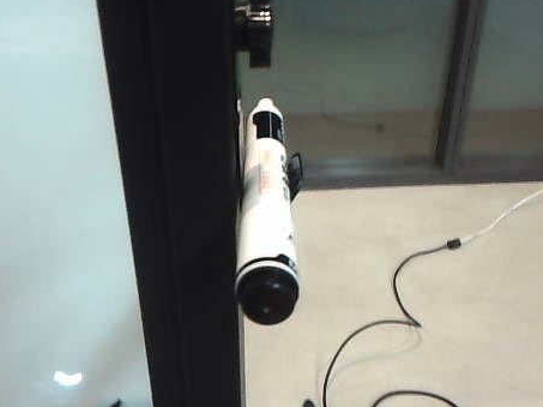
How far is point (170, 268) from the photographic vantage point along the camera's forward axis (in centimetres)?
17.8

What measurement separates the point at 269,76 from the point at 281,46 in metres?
0.106

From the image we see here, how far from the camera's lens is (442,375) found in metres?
1.202

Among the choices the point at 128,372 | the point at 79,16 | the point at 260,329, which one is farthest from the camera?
the point at 260,329

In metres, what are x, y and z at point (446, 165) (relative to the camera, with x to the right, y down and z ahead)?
(0.625, -0.137, 1.953)

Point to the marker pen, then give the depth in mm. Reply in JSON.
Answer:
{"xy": [267, 210], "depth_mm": 151}

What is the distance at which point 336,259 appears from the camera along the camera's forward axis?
1.575 metres

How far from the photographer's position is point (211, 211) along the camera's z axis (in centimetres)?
16.3

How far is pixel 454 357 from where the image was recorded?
49.10 inches

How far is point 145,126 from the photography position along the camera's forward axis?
0.506 feet

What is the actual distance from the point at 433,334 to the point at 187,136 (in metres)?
1.276

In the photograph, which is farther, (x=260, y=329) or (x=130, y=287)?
(x=260, y=329)

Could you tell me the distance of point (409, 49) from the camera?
1788mm

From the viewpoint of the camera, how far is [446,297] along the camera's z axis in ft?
4.679

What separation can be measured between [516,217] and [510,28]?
23.86 inches

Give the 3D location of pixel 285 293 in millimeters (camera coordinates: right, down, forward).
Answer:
(3, 21, 129)

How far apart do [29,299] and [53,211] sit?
1.56 inches

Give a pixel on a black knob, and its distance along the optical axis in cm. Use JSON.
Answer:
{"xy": [254, 24], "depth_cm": 14.5}

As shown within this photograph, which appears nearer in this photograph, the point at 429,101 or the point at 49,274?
the point at 49,274
